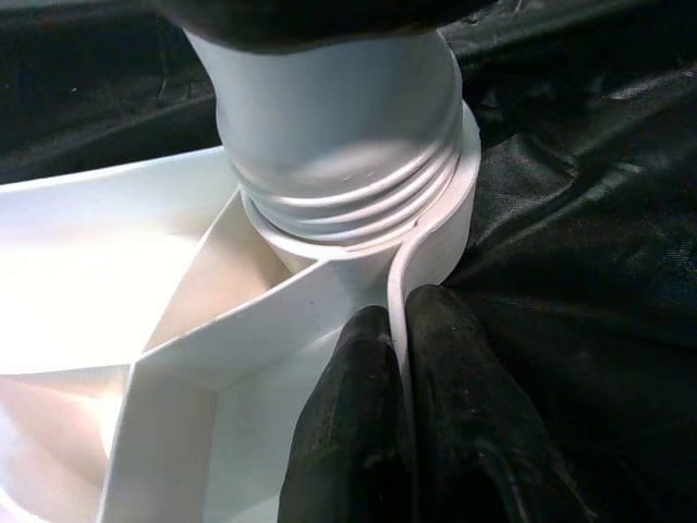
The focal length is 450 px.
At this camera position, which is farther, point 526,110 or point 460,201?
point 526,110

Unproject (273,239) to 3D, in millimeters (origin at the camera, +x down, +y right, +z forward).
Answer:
(-4, -17, 94)

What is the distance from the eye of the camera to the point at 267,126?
0.232 ft

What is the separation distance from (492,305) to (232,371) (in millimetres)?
71

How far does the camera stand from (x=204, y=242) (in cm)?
12.2

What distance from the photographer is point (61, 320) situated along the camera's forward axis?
16.2 cm

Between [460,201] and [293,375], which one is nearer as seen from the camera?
[460,201]

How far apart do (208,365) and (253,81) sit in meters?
0.08

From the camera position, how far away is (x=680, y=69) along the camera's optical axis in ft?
0.40

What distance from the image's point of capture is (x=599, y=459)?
0.09m

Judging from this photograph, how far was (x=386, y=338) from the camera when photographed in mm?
75

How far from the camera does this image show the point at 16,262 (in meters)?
0.17

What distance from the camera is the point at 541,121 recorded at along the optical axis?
126 mm

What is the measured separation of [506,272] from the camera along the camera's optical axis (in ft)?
0.35

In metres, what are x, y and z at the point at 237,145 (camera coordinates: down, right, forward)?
(-0.020, -0.020, 0.077)

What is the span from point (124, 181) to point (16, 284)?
0.07 meters

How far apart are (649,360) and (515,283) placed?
3.1 cm

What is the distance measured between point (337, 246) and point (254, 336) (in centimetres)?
3.6

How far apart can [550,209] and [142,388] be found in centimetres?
10.8

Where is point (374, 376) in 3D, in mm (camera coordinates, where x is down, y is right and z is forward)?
(18, 3, 67)
